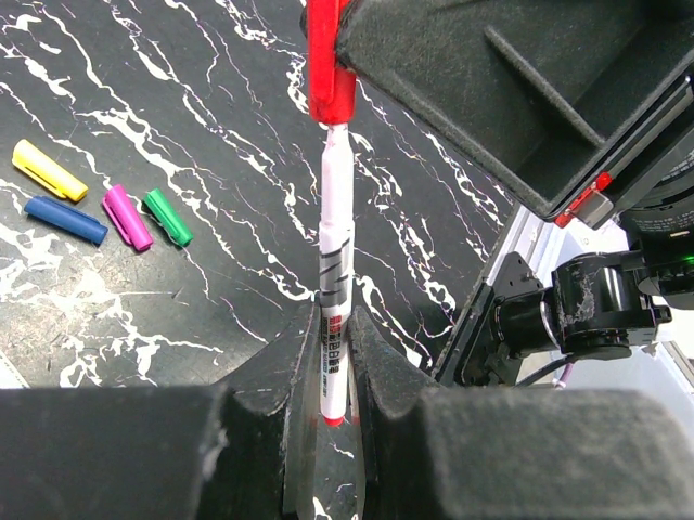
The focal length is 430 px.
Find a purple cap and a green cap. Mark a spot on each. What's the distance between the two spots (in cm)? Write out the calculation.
Purple cap: at (119, 208), depth ≈ 26.0 cm
Green cap: at (179, 233), depth ≈ 27.8 cm
Offset in the image plane ≈ 3.4 cm
Depth offset = 27.8 - 26.0 = 1.8 cm
Total distance = sqrt(offset in the image plane^2 + depth offset^2) = sqrt(3.4^2 + 1.8^2) = 3.8 cm
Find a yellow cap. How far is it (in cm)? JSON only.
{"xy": [29, 159], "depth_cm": 24.0}
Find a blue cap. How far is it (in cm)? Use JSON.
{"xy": [45, 208], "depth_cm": 23.6}
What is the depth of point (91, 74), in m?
0.28
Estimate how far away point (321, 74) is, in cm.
9.1
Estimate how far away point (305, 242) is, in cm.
34.6
